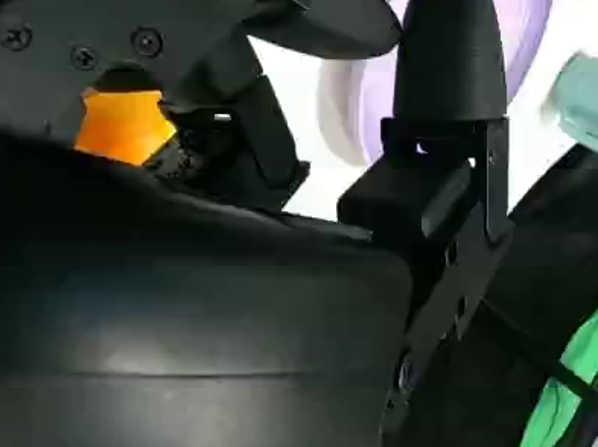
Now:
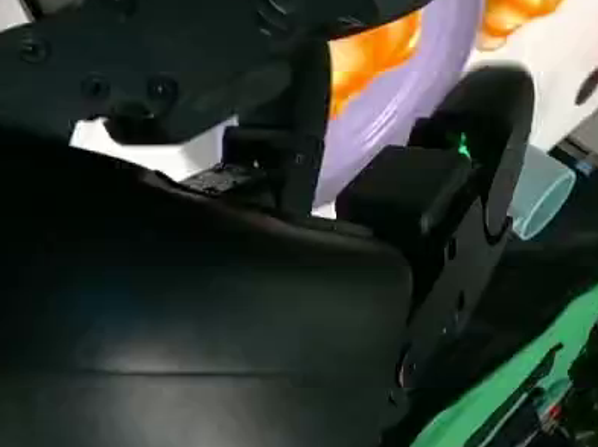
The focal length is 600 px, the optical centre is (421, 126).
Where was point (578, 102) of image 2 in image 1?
out of view
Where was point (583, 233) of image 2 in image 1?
out of view
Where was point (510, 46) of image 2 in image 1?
out of view
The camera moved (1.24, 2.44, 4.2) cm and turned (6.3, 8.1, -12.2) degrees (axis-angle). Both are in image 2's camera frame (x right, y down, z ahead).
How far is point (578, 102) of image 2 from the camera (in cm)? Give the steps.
Same point in image 1: out of view, so can't triangulate
Estimated depth ≈ 74.8 cm
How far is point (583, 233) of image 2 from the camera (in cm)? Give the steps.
Same point in image 1: out of view, so can't triangulate
Estimated depth ≈ 110.8 cm
